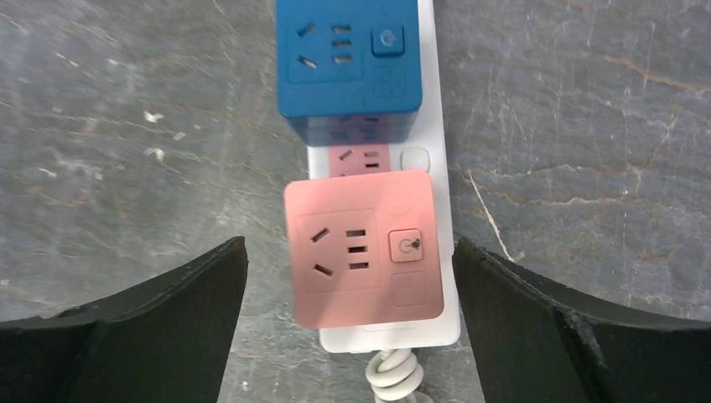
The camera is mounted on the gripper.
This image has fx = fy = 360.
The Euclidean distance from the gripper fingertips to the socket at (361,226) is one centimetre.
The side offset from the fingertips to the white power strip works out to four centimetres to the right.
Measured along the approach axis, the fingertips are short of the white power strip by seven centimetres.
